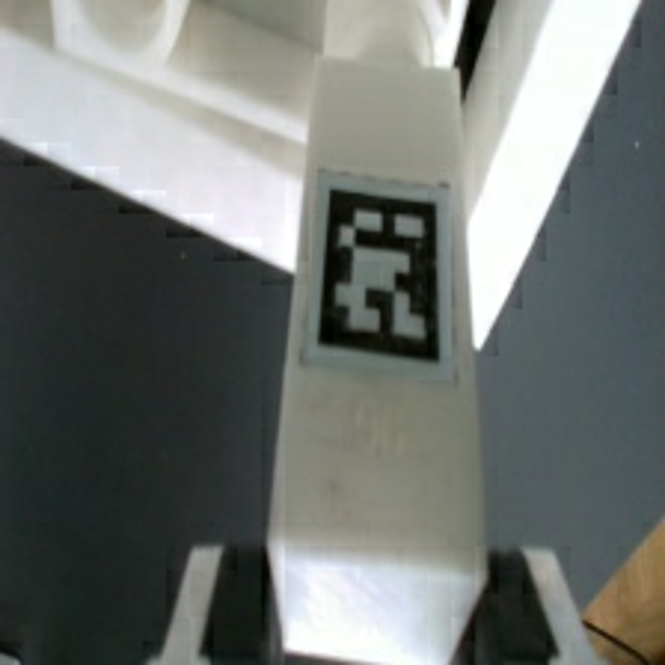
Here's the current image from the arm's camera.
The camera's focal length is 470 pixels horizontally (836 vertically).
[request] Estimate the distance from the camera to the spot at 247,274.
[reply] It's roughly 18.9 centimeters from the lens.
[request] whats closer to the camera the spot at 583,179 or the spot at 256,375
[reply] The closer one is the spot at 583,179.
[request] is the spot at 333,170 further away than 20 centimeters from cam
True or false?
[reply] false
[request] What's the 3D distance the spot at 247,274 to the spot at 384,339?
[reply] That's roughly 12.2 centimeters.
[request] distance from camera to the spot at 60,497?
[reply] Looks like 25.5 centimeters.
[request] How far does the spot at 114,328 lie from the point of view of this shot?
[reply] It's about 20.3 centimeters away.
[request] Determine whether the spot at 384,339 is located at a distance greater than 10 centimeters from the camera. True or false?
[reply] false
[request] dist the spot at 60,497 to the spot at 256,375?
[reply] It comes to 12.7 centimeters.
